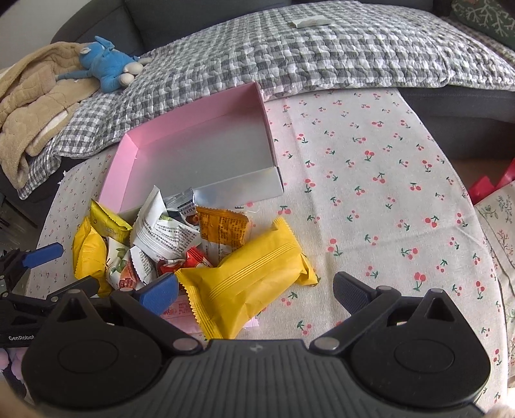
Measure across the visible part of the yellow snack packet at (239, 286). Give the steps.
Real span ≈ 9.7 cm
Endpoints: (192, 311), (302, 253)
Span in the image = √((302 - 192)² + (311 - 253)²) = 124 px
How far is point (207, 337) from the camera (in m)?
0.153
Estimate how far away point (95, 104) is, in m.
0.535
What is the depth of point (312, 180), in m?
0.263
